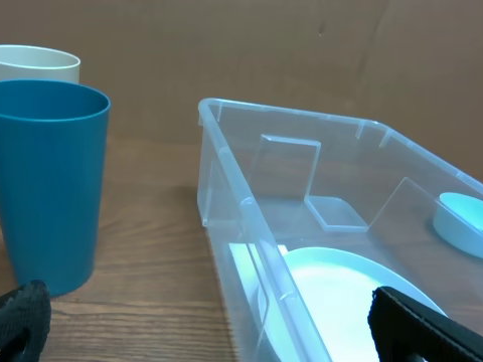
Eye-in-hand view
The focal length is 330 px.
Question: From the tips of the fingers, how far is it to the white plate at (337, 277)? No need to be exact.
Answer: About 0.28 meters.

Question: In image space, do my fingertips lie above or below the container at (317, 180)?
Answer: In the picture, the fingertips are below the container at (317, 180).

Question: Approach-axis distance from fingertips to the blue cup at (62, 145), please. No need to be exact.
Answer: About 0.13 meters.

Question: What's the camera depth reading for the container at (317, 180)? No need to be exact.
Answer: Its depth is about 0.50 meters.

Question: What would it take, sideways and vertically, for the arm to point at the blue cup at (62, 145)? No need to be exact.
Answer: Move the gripper 0.10 meters left and 0.00 meters up.

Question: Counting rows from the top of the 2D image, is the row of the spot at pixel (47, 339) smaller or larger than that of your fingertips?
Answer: The row number is larger for the spot at pixel (47, 339).

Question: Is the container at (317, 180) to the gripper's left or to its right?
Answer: Going by the photo, right.

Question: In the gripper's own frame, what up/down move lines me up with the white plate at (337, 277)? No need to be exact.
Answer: The gripper's vertical error to the white plate at (337, 277), expressed in its own frame, is 0.16 meters down.

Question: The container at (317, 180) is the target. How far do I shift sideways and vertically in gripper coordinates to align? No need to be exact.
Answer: The alignment correction needed for the container at (317, 180) in the end effector's frame is 0.16 meters right and 0.14 meters down.

